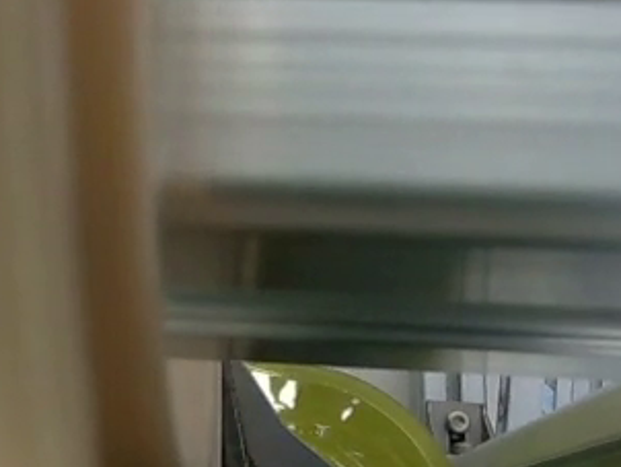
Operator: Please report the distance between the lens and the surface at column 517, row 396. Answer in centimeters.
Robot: around 52.5 centimeters
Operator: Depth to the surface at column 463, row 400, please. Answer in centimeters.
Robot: around 49.9 centimeters
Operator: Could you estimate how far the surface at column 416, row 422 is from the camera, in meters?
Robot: around 0.358 meters
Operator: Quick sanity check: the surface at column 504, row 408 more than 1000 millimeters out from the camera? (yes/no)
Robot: no
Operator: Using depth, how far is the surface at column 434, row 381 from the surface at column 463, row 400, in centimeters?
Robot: around 2.2 centimeters
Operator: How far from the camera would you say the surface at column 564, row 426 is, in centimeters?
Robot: around 24.6 centimeters
